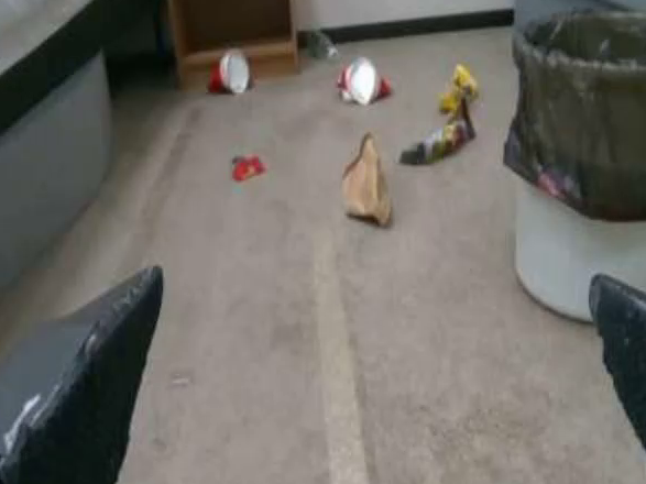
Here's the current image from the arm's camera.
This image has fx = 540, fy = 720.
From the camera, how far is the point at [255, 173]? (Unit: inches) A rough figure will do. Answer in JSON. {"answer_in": 45}
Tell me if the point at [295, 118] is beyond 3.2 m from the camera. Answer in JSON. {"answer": false}
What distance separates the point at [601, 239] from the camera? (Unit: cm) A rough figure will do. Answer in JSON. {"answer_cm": 64}
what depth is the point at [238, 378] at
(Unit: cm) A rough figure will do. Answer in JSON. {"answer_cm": 63}
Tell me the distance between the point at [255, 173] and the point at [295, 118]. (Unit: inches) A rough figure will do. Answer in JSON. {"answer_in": 11}
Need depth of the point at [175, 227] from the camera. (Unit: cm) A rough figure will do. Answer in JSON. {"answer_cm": 98}
